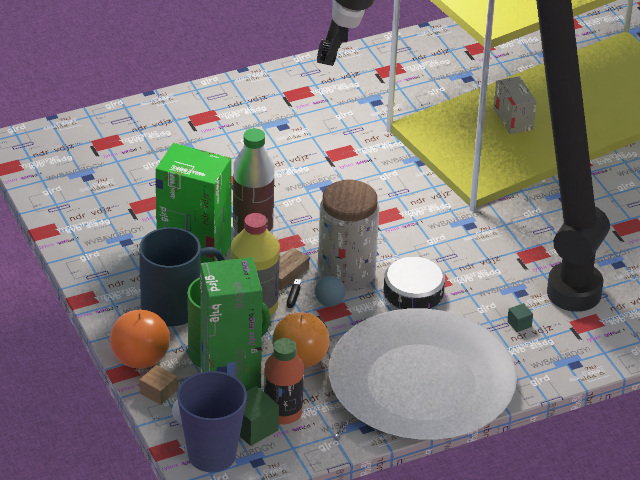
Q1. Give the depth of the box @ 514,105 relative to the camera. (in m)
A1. Around 3.68 metres.

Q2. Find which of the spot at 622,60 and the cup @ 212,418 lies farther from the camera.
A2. Farther: the spot at 622,60

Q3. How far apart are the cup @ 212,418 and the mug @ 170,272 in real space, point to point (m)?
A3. 0.29 metres or so.

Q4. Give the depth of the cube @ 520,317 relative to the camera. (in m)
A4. Depth: 3.40 metres.

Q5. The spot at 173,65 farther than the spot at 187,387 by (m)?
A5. Roughly 1.71 metres.

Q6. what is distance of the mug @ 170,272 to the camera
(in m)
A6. Estimated at 3.33 metres.

